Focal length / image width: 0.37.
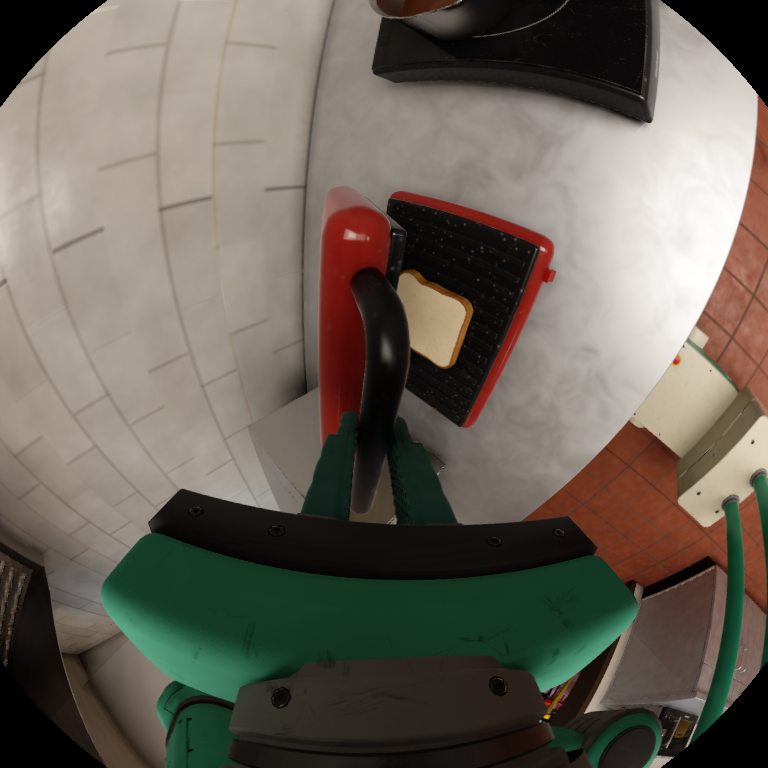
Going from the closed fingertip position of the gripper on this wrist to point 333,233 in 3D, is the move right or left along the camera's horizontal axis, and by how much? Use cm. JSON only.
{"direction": "left", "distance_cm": 2.0}

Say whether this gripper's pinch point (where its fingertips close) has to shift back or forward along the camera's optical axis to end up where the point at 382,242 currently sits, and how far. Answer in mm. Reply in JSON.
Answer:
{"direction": "back", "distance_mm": 56}

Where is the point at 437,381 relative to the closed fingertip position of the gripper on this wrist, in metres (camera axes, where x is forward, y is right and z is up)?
(0.195, 0.085, 0.037)

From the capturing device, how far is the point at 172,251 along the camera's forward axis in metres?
0.360

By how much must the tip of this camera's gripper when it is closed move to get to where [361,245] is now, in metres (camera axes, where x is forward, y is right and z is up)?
(-0.060, -0.004, 0.110)

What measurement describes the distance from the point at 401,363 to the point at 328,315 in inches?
2.87

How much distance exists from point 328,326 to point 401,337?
73 mm

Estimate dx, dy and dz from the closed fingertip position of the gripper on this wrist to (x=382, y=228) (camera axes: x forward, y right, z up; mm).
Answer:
(-60, 8, 121)

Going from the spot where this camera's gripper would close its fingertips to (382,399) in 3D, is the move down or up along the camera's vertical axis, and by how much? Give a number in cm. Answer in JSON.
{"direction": "up", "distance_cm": 2.5}

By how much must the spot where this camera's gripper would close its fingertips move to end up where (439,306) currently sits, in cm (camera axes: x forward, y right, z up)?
(12.2, 7.5, 12.6)

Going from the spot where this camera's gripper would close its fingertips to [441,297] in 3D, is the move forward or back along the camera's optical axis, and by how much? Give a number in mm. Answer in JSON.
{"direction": "forward", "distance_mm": 114}

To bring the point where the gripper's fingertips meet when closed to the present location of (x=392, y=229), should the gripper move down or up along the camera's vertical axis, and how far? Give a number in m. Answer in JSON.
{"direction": "up", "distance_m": 0.127}

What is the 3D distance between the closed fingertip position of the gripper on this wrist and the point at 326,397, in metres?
0.050

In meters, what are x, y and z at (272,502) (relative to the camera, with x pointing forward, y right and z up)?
(1.082, -0.476, -0.506)

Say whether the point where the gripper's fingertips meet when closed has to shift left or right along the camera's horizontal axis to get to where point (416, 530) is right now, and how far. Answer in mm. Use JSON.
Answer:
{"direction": "right", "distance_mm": 18}

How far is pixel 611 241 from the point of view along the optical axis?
0.208m

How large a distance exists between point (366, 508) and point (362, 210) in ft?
0.759

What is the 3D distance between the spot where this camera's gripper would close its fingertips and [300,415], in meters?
0.400

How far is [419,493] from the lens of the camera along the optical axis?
10.8cm

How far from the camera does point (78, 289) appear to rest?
248mm
